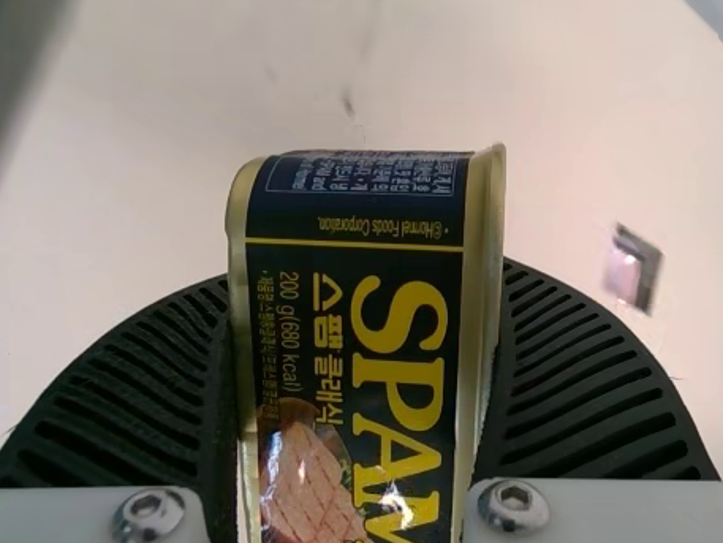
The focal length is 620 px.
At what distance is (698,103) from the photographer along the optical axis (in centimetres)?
49.1

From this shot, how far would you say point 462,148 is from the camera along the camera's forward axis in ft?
1.204

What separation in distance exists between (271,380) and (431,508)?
0.123 ft

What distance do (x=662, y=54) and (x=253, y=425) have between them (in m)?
0.476

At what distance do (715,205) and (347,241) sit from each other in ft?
1.672

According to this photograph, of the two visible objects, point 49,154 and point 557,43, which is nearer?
point 49,154

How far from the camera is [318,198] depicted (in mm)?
106

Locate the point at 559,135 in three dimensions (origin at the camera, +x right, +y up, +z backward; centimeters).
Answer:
(13.4, 9.2, -40.8)

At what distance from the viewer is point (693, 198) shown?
49.0cm

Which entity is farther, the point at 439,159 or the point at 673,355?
the point at 673,355

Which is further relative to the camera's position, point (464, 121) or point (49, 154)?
point (464, 121)

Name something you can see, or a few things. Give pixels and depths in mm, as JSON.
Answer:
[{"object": "dark-labelled can", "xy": [358, 375], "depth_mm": 109}]

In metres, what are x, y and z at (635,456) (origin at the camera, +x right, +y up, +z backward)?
(0.035, -0.024, -0.077)

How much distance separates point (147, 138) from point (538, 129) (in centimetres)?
24.4

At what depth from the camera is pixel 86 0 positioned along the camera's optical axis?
265mm

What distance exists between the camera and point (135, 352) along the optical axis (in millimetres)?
105

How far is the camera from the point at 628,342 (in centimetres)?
9.9

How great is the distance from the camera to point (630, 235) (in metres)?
0.450
